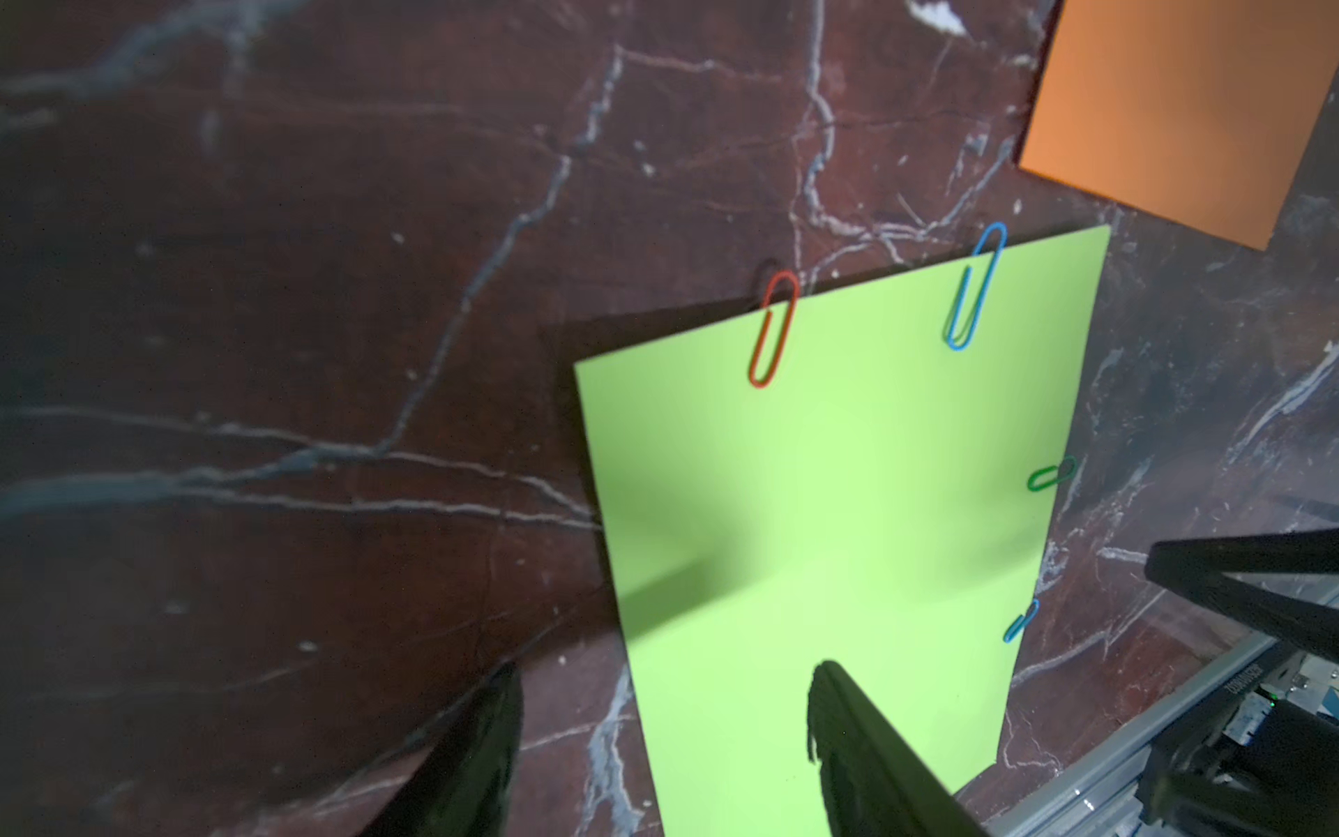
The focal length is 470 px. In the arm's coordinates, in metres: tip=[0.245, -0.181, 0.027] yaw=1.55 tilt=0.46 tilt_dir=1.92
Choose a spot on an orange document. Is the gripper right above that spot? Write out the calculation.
Orange document: at (1183, 88)
Where the gripper would land: (644, 636)
Error right in the picture ≈ 0.155 m
Error up in the picture ≈ 0.117 m
Picture right, in the arm's axes = (cos(yaw), sin(yaw)) = (cos(1.55), sin(1.55)) = (0.021, 1.000)
Picture up, in the arm's axes = (-sin(yaw), cos(yaw)) = (-1.000, 0.021)
Move = error right * picture right + error up * picture up = 0.155 * (0.021, 1.000) + 0.117 * (-1.000, 0.021) = (-0.114, 0.157) m
New position = tip + move = (0.245, -0.181) + (-0.114, 0.157) = (0.131, -0.024) m
Distance to move = sqrt((-0.114)^2 + 0.157^2) = 0.194 m
Lined up (within 0.02 m)? 0.194 >= 0.02, so no
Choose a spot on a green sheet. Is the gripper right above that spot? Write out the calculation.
Green sheet: at (825, 518)
Where the gripper would land: (644, 636)
Error right in the picture ≈ 0.049 m
Error up in the picture ≈ 0.018 m
Picture right, in the arm's axes = (cos(yaw), sin(yaw)) = (cos(1.55), sin(1.55)) = (0.021, 1.000)
Picture up, in the arm's axes = (-sin(yaw), cos(yaw)) = (-1.000, 0.021)
Move = error right * picture right + error up * picture up = 0.049 * (0.021, 1.000) + 0.018 * (-1.000, 0.021) = (-0.017, 0.049) m
New position = tip + move = (0.245, -0.181) + (-0.017, 0.049) = (0.228, -0.132) m
Distance to move = sqrt((-0.017)^2 + 0.049^2) = 0.052 m
Lined up (within 0.02 m)? 0.052 >= 0.02, so no
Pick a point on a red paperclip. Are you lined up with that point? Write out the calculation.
Red paperclip: at (783, 274)
Where the gripper would land: (644, 636)
Error right in the picture ≈ 0.030 m
Error up in the picture ≈ 0.074 m
Picture right, in the arm's axes = (cos(yaw), sin(yaw)) = (cos(1.55), sin(1.55)) = (0.021, 1.000)
Picture up, in the arm's axes = (-sin(yaw), cos(yaw)) = (-1.000, 0.021)
Move = error right * picture right + error up * picture up = 0.030 * (0.021, 1.000) + 0.074 * (-1.000, 0.021) = (-0.073, 0.032) m
New position = tip + move = (0.245, -0.181) + (-0.073, 0.032) = (0.172, -0.149) m
Distance to move = sqrt((-0.073)^2 + 0.032^2) = 0.080 m
Lined up (within 0.02 m)? 0.080 >= 0.02, so no
